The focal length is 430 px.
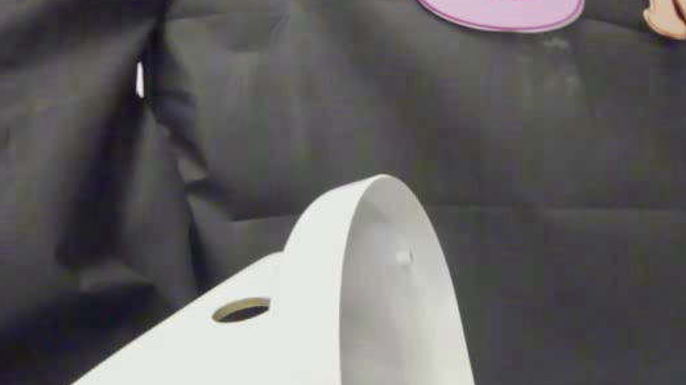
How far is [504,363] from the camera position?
25.06 inches

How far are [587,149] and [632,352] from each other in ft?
1.461

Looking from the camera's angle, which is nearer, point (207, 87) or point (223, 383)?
point (223, 383)

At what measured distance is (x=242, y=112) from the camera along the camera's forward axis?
0.600m

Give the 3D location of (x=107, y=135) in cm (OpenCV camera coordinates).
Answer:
(-25.9, -9.2, 43.3)

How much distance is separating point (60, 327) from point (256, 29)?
51.6 cm

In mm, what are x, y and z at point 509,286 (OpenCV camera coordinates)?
(261, 160, 624)

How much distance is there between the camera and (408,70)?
60.6cm

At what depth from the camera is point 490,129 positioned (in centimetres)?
60.5

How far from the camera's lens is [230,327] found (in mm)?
253

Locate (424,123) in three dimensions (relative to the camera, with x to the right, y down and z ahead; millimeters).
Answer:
(112, -118, 612)

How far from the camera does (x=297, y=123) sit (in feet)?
2.007

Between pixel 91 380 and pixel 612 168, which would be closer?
pixel 91 380

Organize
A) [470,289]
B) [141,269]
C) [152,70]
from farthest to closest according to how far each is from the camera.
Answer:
[470,289], [152,70], [141,269]

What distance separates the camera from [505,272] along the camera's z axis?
0.622m

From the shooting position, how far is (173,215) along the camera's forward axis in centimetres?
52.1

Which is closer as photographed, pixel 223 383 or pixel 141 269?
pixel 223 383

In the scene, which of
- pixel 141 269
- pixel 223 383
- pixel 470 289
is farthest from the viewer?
pixel 470 289

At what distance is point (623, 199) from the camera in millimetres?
598

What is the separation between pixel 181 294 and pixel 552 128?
1.877 feet

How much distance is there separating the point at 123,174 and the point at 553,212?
593 millimetres

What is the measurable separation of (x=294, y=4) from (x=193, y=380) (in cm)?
60.8

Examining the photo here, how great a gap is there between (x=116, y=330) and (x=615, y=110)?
0.749 m
